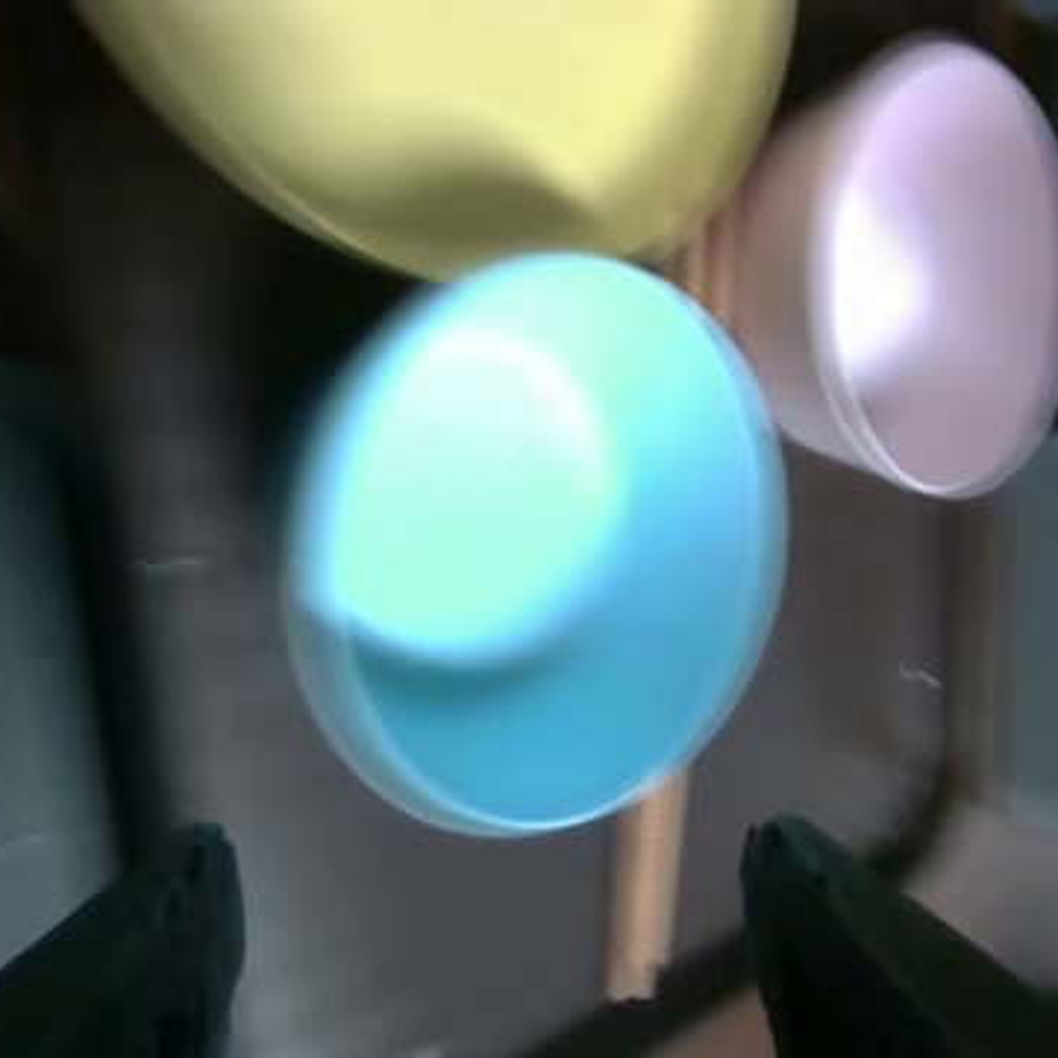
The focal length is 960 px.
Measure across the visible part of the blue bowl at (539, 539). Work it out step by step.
True size ≈ 11.9 cm
Edge pixels: (536, 257), (536, 833)
Size in pixels = 833 − 257 = 576 px
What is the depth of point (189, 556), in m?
0.20
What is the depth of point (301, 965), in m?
0.23
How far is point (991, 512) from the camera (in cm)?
37.1
